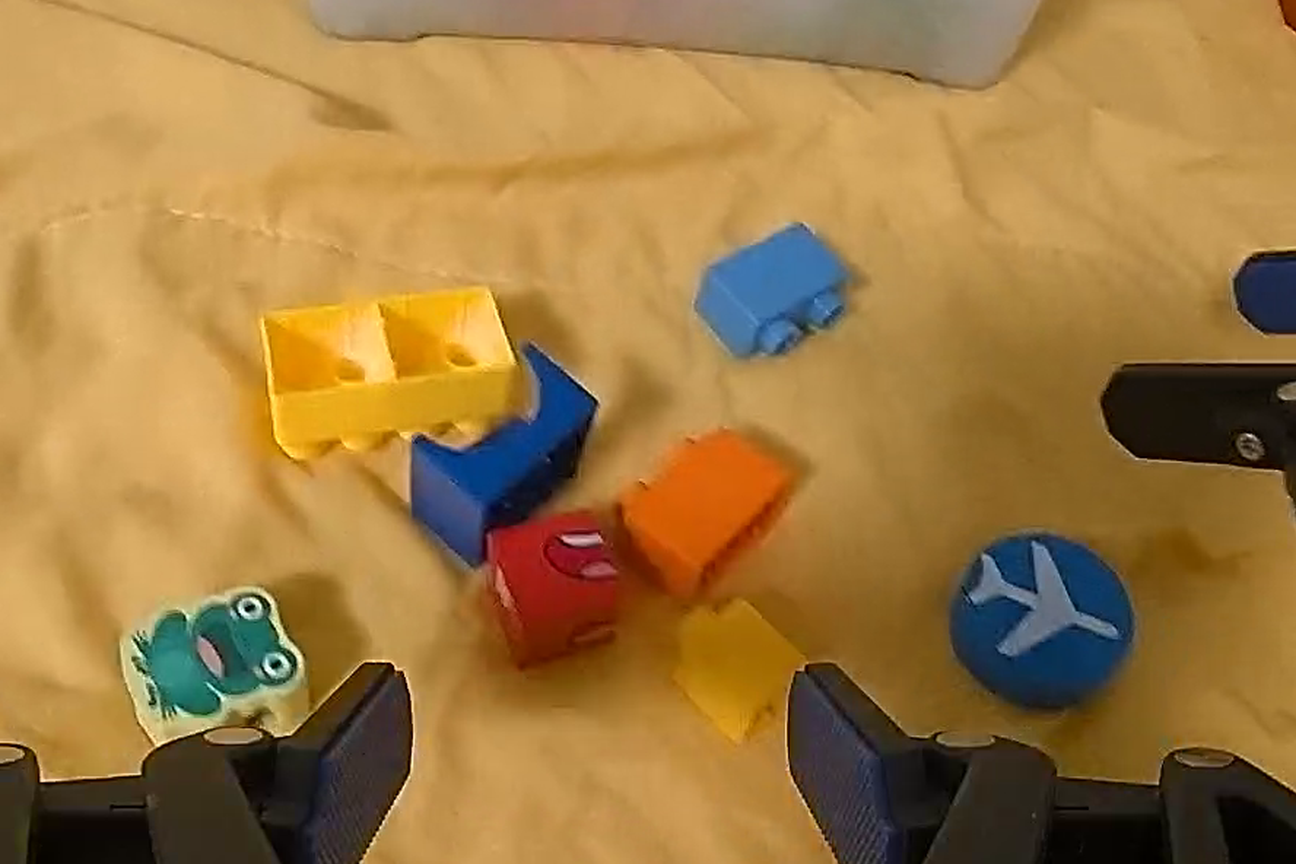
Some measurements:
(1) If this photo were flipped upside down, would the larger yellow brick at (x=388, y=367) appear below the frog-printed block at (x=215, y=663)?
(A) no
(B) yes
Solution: (B)
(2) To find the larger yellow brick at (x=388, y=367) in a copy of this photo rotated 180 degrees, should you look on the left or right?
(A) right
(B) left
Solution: (A)
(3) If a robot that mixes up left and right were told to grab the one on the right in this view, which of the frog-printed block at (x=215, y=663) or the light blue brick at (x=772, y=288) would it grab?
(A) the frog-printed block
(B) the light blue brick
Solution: (A)
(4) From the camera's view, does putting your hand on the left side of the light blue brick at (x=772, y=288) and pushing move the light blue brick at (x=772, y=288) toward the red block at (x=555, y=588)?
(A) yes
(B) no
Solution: (B)
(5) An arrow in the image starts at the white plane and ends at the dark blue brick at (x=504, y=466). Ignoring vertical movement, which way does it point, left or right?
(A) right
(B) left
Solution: (B)
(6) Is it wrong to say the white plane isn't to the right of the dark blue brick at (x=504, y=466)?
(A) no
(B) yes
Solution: (B)
